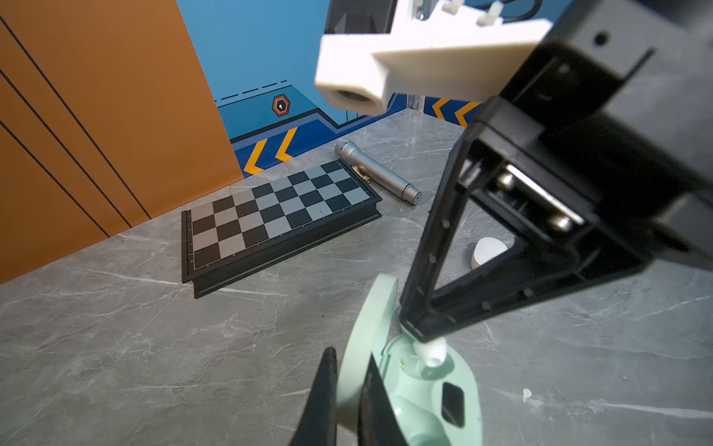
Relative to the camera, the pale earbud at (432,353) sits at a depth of 4.2 in.
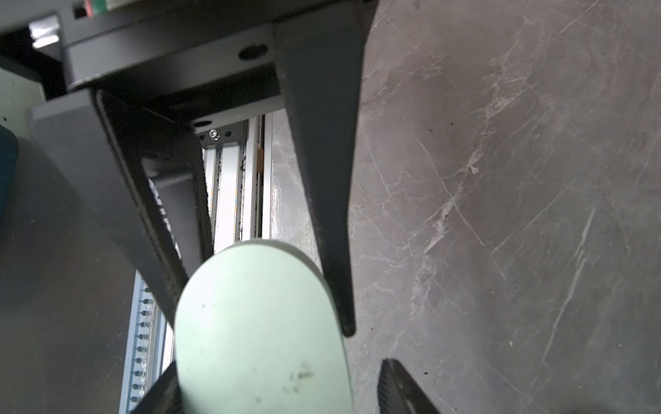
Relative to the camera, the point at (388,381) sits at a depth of 3.6 in.
